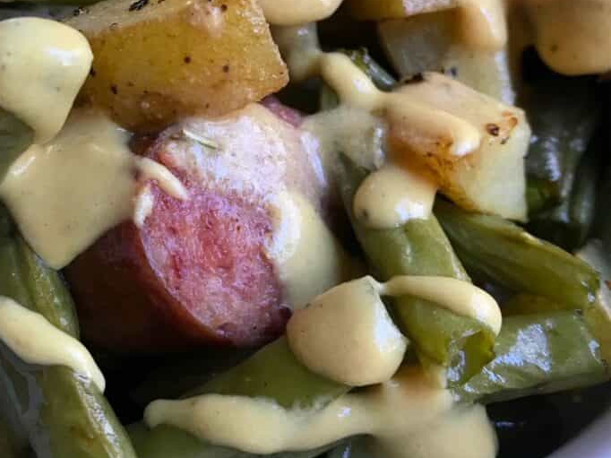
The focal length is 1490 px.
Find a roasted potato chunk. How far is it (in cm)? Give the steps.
Location: (178, 50)
Edge pixels: (94, 57), (273, 43)
Size in pixels = √((273 - 94)² + (57 - 43)²) = 180 px
Real size ≈ 2.6 cm
Distance = focal length · real size / size in pixels = 1490 · 2.6 / 180 = 21.5 cm
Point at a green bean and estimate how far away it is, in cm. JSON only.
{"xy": [61, 395], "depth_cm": 19.7}
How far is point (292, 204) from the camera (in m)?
0.221
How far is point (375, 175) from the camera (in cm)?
22.3
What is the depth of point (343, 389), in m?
0.201
